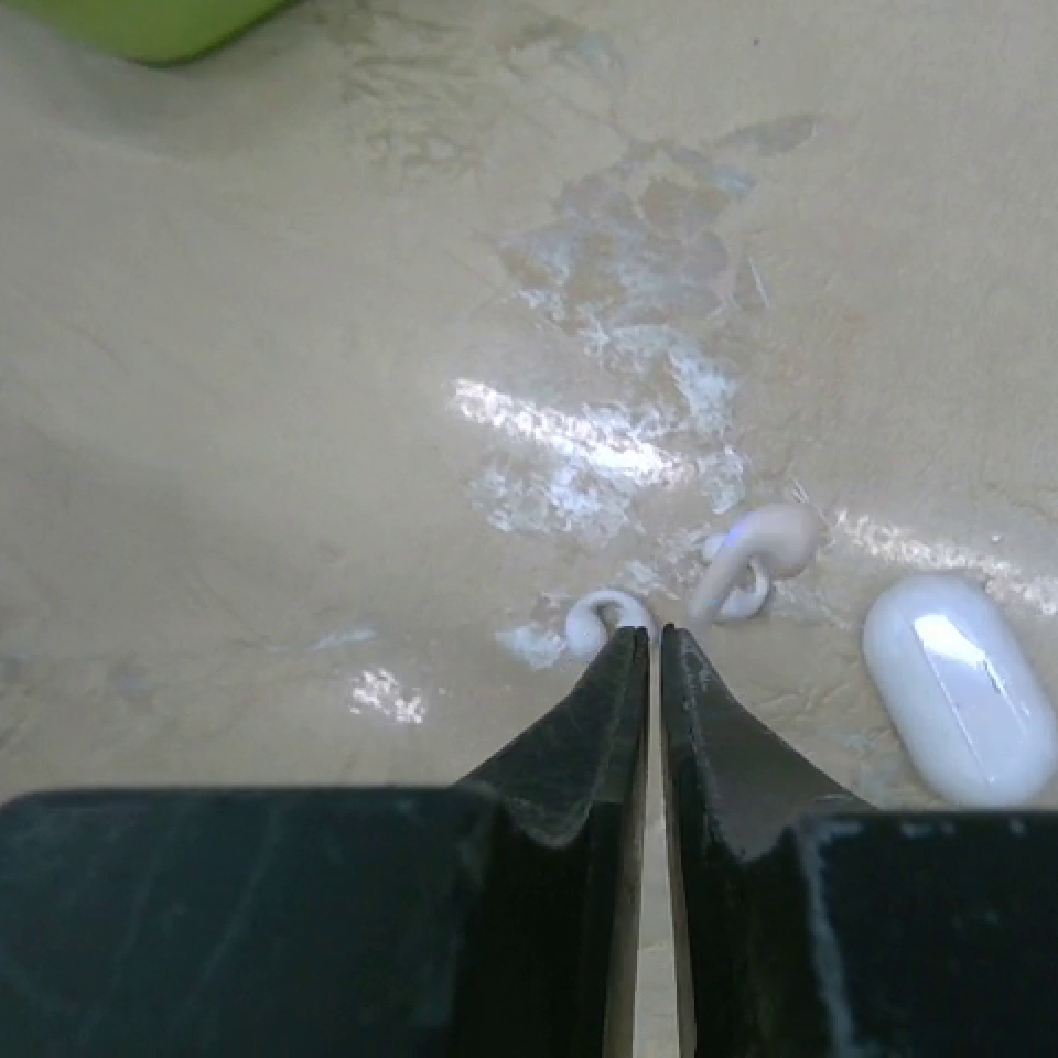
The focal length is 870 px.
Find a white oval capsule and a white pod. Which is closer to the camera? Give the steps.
White oval capsule: at (966, 704), depth ≈ 22.8 cm
White pod: at (585, 629), depth ≈ 26.9 cm
Compare the depths: 22.8 < 26.9
Closer to the camera: white oval capsule
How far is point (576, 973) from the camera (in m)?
0.06
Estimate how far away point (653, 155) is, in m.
0.30
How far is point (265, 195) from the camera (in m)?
0.34
